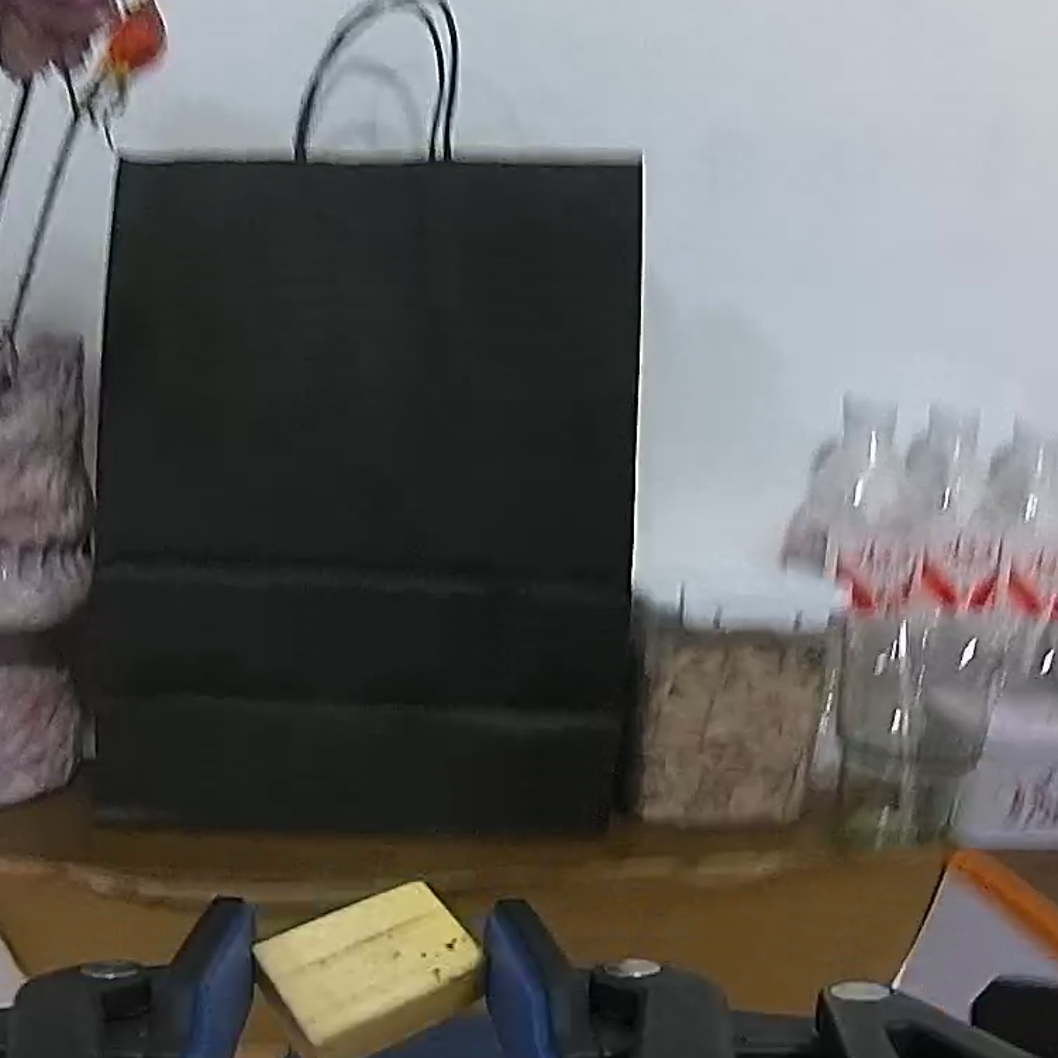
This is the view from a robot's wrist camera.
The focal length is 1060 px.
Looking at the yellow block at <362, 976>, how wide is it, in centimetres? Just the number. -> 2.8
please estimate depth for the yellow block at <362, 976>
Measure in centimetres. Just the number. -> 14.0
